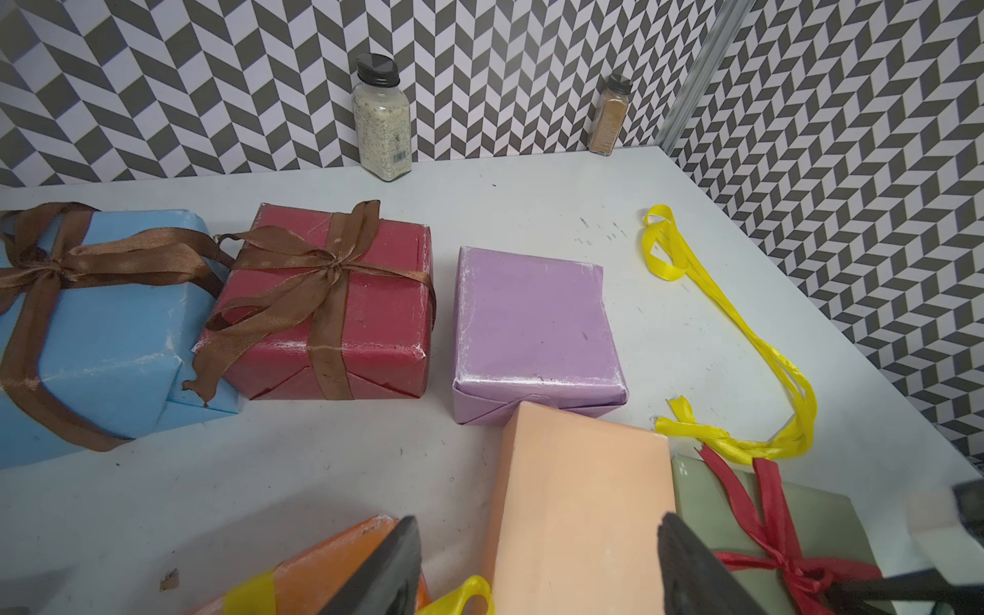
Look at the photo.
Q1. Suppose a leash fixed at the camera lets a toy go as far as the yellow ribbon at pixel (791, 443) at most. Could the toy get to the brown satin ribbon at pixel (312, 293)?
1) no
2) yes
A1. 2

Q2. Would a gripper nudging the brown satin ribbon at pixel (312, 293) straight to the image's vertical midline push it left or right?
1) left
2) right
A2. 2

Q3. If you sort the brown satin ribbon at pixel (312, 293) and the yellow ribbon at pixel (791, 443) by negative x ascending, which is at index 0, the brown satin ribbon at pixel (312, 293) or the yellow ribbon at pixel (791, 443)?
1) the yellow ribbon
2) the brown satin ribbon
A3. 1

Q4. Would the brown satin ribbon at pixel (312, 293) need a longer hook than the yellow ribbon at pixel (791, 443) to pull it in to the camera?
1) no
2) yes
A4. 1

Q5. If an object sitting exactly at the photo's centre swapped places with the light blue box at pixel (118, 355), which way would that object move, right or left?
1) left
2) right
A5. 1

